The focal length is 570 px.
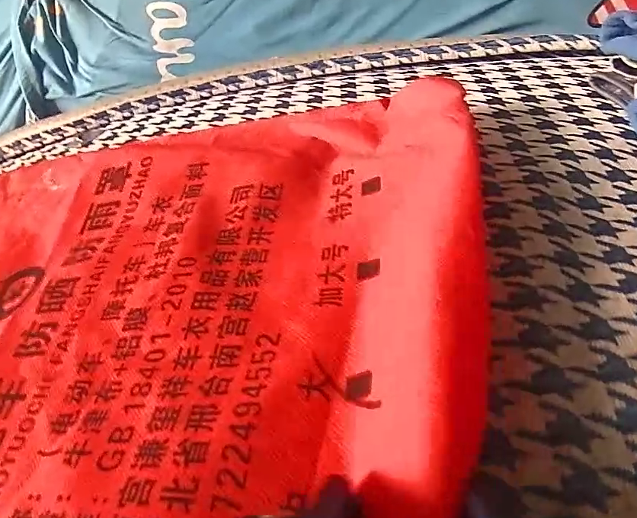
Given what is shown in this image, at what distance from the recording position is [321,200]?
0.29 meters

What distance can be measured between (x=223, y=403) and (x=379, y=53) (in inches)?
14.50

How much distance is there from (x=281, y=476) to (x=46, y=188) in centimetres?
29.7

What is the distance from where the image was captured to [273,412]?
0.620ft

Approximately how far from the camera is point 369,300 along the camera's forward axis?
216 millimetres

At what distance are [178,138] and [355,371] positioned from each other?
0.24 m

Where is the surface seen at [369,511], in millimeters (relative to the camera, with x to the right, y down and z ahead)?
(11, 58, 123)

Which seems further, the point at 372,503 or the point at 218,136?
the point at 218,136

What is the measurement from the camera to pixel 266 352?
0.21 m

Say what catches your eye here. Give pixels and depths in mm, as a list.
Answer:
- red shopping bag (210, 320): 237 mm

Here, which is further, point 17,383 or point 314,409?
point 17,383

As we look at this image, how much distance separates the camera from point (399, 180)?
276 mm

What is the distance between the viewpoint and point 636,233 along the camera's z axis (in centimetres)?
24.0

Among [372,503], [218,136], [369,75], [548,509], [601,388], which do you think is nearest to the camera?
[372,503]

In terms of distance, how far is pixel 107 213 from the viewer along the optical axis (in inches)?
13.02

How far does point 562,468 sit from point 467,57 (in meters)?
0.40

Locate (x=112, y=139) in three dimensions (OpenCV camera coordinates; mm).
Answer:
(-176, -105, 455)

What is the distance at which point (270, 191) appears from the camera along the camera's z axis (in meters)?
0.30
